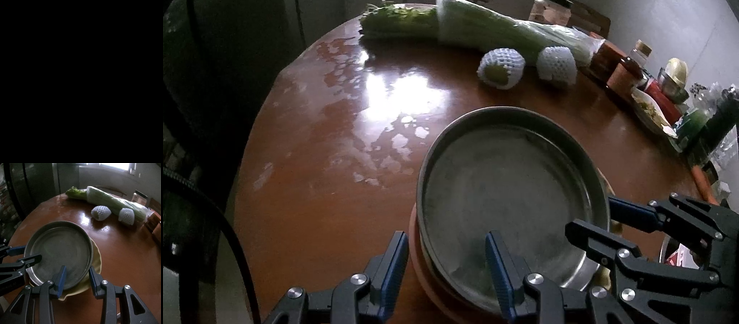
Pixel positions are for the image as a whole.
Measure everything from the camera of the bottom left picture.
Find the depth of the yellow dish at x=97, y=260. ~13.7 cm
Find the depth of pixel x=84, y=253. ~14.0 cm
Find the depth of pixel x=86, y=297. ~12.6 cm
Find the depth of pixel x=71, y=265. ~13.3 cm
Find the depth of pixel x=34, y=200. ~79.5 cm
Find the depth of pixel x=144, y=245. ~20.7 cm
